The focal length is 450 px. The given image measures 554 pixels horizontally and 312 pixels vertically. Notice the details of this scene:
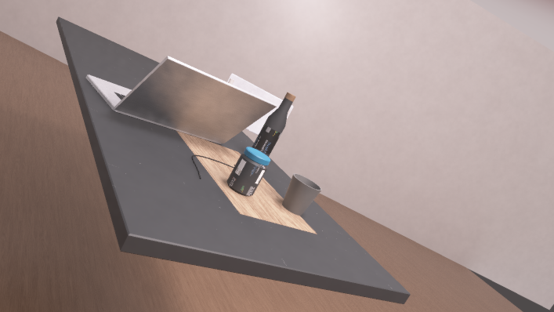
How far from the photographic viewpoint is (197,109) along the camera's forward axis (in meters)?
1.159

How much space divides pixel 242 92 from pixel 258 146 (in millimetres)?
255

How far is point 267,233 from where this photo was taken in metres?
0.871

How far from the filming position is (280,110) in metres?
1.339

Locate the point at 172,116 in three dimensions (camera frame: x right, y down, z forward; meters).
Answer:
(-0.273, -0.103, 1.163)

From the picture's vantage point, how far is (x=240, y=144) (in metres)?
1.491

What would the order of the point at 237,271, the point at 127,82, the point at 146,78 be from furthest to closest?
1. the point at 127,82
2. the point at 146,78
3. the point at 237,271

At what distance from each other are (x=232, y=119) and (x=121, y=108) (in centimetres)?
29.9

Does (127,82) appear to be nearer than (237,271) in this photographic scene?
No

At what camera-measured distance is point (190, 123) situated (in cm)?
121.0

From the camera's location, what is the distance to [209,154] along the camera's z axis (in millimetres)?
1182

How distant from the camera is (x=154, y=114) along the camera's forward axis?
1.137m

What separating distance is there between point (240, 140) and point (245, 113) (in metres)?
0.335

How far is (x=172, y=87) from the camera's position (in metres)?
1.058

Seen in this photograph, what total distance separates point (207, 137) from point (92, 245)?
3.029 ft

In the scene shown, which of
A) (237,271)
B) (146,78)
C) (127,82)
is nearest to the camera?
(237,271)

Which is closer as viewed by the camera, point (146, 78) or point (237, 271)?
point (237, 271)

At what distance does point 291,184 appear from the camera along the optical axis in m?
1.073

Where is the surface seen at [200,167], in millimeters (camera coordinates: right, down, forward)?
(-177, 26, 1038)

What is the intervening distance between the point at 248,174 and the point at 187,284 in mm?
1172

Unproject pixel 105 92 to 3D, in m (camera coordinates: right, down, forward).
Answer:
(-0.453, -0.168, 1.169)

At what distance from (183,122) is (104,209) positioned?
4.007ft
